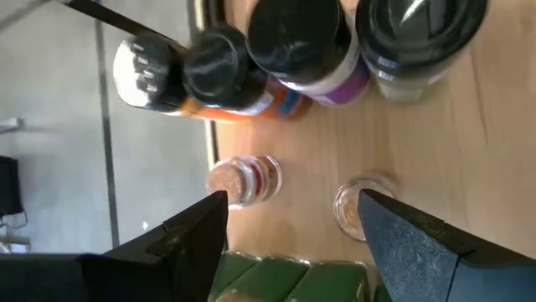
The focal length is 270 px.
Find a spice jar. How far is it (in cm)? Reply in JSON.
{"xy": [246, 175], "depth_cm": 19.1}
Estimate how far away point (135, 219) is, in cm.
156.2
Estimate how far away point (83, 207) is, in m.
1.793
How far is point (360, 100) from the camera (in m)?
0.202
